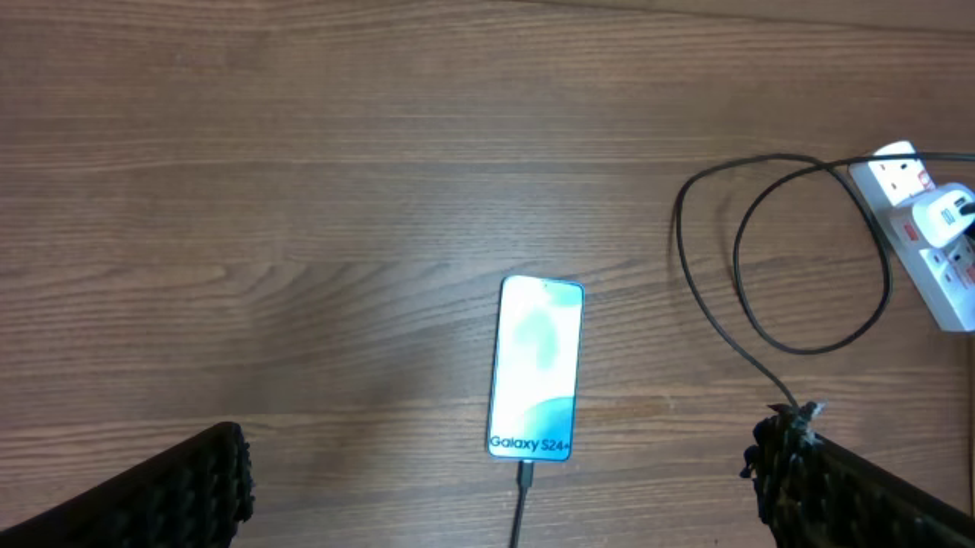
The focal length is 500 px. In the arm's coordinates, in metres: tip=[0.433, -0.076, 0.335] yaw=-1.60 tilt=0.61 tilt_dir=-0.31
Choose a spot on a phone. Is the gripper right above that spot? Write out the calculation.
Phone: at (540, 318)
Where the gripper would land: (410, 360)
Offset right in the picture ≈ 0.113 m
Offset up in the picture ≈ 0.038 m
Picture right, in the arm's axes = (cos(yaw), sin(yaw)) = (cos(-1.60), sin(-1.60)) = (-0.029, -1.000)
Picture up, in the arm's axes = (-sin(yaw), cos(yaw)) = (1.000, -0.029)
Move = offset right × picture right + offset up × picture up = 0.113 × (-0.029, -1.000) + 0.038 × (1.000, -0.029) = (0.035, -0.114) m
Goal = tip + move = (0.433, -0.076) + (0.035, -0.114) = (0.468, -0.190) m
Length of the move = √(0.035² + (-0.114)²) = 0.119 m
Lined up (within 0.02 m)? 0.119 ≥ 0.02, so no
